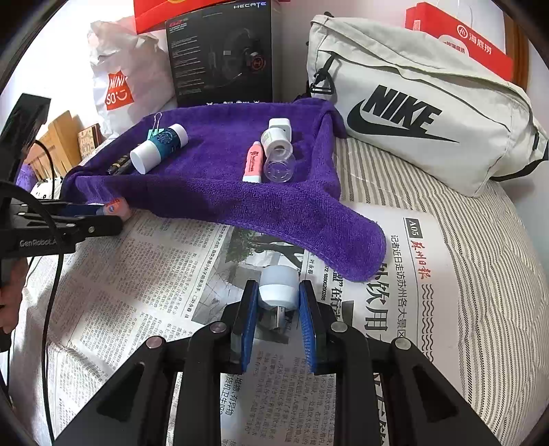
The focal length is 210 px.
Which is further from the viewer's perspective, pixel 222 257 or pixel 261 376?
pixel 222 257

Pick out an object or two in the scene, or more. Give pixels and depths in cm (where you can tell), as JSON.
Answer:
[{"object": "small white USB plug", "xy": [278, 286], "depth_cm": 10.7}, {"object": "red box", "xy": [460, 37]}, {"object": "striped bed", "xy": [480, 257]}]

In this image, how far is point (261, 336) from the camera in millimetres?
109

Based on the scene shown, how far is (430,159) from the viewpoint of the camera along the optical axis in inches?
7.82

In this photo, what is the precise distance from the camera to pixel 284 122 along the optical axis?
0.230 meters

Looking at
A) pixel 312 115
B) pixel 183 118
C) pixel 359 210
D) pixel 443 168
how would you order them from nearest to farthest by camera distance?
pixel 359 210 → pixel 443 168 → pixel 312 115 → pixel 183 118

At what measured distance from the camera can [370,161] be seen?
22.9 centimetres

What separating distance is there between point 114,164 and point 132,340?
0.869 ft

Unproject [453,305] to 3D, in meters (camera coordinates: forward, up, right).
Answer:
(0.108, -0.052, 0.127)

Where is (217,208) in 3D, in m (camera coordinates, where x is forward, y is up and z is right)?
(0.148, 0.018, -0.045)

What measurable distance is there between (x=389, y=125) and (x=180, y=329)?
0.290m

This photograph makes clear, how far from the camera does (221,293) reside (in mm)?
128

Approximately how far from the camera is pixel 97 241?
0.156 meters

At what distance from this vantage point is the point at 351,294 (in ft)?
0.405

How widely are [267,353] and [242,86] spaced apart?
1.317 ft

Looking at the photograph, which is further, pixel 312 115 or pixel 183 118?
pixel 183 118

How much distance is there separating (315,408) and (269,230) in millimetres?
119

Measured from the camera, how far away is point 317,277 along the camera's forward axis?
13.3cm
